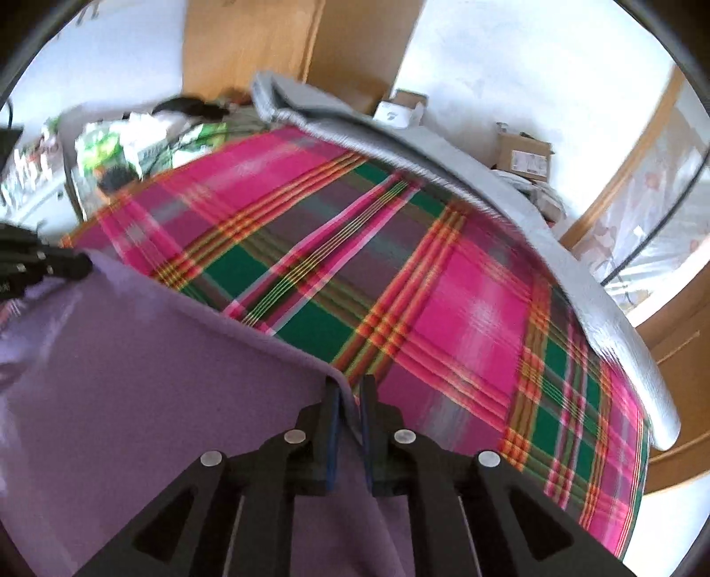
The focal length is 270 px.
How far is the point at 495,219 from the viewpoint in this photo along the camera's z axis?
0.252 m

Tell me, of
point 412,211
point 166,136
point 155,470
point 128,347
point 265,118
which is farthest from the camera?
point 166,136

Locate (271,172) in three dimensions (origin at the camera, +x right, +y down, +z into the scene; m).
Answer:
(-0.084, -0.145, 0.249)

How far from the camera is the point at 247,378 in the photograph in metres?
0.139

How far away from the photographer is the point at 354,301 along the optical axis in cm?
18.6

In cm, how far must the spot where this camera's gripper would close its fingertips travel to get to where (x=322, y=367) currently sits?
2.1

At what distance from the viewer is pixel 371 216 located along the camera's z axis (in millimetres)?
241

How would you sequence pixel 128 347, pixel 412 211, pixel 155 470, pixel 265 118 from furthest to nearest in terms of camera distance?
pixel 265 118
pixel 412 211
pixel 128 347
pixel 155 470

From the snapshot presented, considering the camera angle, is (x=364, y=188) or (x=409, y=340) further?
(x=364, y=188)

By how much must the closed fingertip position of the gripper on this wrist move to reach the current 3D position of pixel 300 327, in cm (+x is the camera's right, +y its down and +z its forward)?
(-3.3, -2.7, 3.7)

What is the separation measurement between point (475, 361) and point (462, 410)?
40mm

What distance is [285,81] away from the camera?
346 millimetres

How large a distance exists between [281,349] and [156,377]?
0.258 feet

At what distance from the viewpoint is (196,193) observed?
21.2 cm

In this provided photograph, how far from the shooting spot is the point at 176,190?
0.209m

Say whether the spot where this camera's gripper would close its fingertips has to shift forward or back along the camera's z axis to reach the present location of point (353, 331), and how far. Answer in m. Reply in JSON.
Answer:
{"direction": "forward", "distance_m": 0.044}

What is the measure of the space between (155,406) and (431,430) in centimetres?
16.2

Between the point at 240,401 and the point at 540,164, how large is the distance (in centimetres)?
101.9

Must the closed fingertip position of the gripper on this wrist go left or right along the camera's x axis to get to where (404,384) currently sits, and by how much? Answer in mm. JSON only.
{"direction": "right", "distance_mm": 31}

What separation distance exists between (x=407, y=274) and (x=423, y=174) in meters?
0.146

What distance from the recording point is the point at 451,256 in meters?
0.238

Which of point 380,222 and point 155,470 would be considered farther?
point 380,222

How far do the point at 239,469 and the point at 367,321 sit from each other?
5.08 inches

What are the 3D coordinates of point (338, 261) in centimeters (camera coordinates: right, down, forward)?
(-1.0, -3.8, 20.2)

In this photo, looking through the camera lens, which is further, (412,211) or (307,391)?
(412,211)

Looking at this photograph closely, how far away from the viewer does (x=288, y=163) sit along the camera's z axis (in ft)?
0.869

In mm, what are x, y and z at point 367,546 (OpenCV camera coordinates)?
(8, 120, 101)
